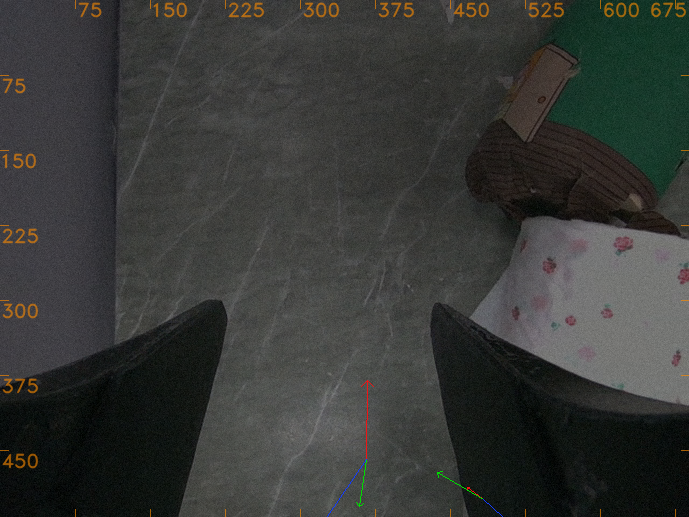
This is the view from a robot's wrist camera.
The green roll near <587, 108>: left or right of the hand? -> From what I can see, right.
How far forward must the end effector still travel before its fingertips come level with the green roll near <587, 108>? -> Looks like 13.9 centimeters.
